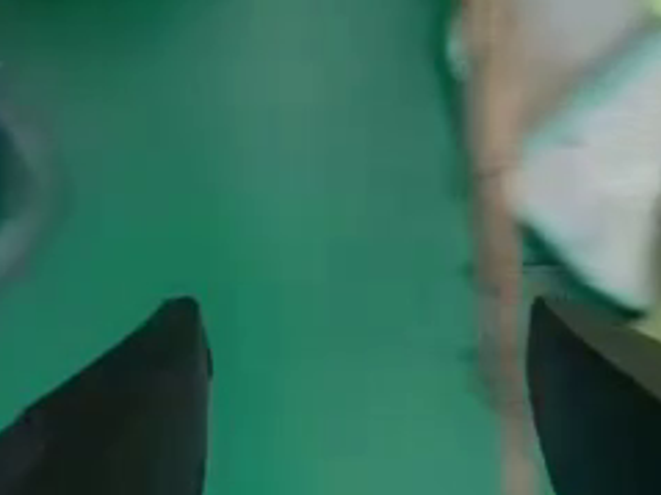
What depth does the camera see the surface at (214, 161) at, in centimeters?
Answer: Looks like 29.2 centimeters.
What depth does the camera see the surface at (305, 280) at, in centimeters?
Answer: Looks like 29.7 centimeters.
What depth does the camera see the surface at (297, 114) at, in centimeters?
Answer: Looks like 29.5 centimeters.
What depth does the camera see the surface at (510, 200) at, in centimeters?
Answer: Looks like 28.7 centimeters.
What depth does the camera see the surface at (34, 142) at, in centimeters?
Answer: Looks like 28.3 centimeters.
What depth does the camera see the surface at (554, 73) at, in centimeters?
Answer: Looks like 25.6 centimeters.
